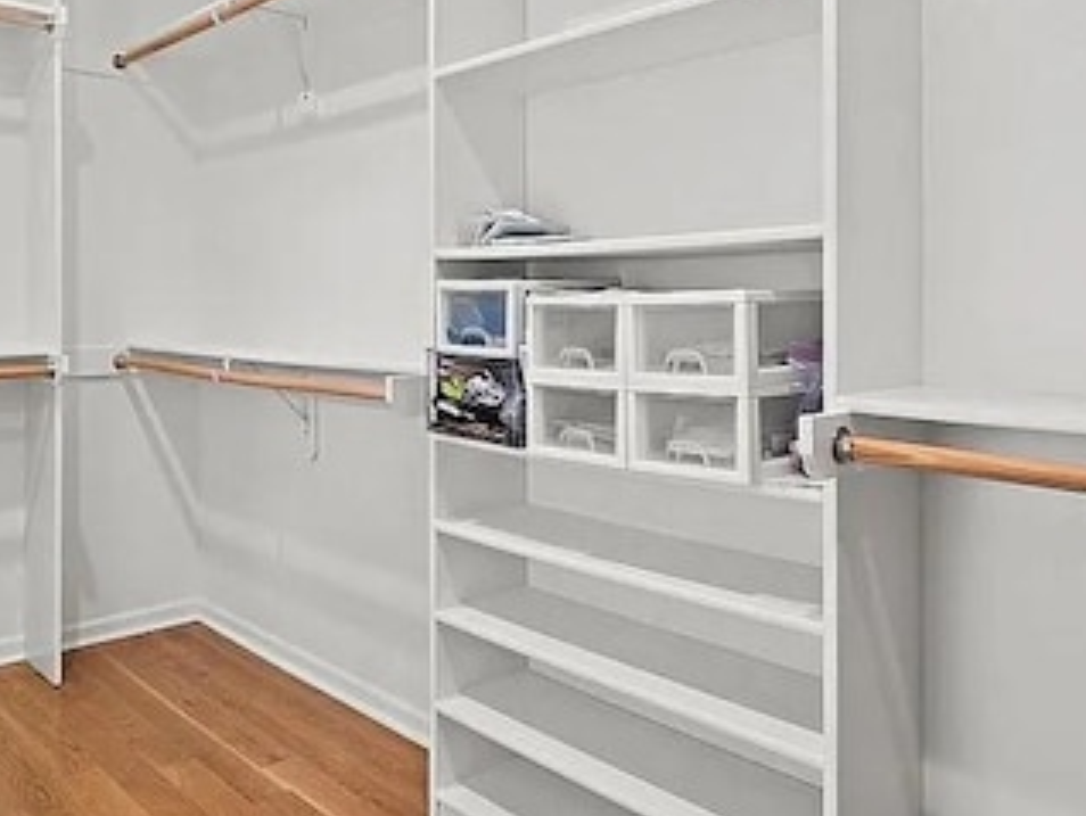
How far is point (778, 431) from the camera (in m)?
1.586
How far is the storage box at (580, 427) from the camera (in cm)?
186.4
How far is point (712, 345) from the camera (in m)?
1.633
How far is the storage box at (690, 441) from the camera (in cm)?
167.6
